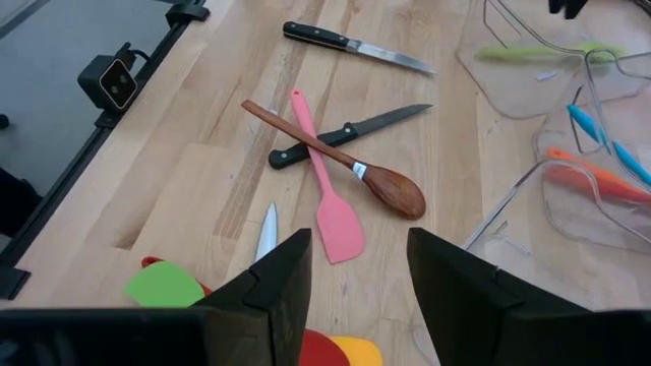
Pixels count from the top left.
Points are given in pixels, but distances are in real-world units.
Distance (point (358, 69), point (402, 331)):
13.0 in
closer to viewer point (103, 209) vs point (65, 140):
Point (103, 209)
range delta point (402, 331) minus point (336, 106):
-5.2 in
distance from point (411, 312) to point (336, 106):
9.9 in
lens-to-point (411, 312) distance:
11.2 in
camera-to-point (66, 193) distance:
13.0 in
